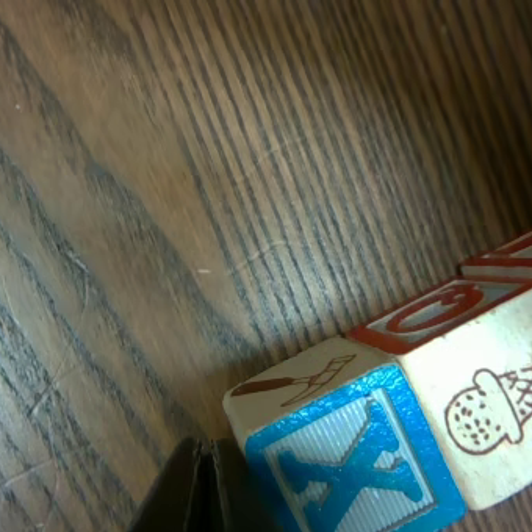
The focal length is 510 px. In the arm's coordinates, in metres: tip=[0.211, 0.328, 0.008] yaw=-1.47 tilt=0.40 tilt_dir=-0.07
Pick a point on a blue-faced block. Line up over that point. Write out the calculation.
Blue-faced block: at (349, 468)
Spot straight below the gripper: (197, 433)
Error right in the image ≈ 0.023 m
Error up in the image ≈ 0.005 m (as if seen from straight overhead; perspective puts the point's pixel below the landing spot)
Image right, in the arm's axes = (cos(yaw), sin(yaw)) = (cos(-1.47), sin(-1.47)) = (0.101, -0.995)
Image up, in the arm's axes = (-sin(yaw), cos(yaw)) = (0.995, 0.101)
Move = error right * image right + error up * image up = 0.023 * (0.101, -0.995) + 0.005 * (0.995, 0.101) = (0.007, -0.022) m
Target = tip + move = (0.211, 0.328) + (0.007, -0.022) = (0.218, 0.306) m
Length of the move = sqrt(0.007^2 + (-0.022)^2) = 0.023 m
Lined up before the move (within 0.02 m)? 0.023 >= 0.02, so no
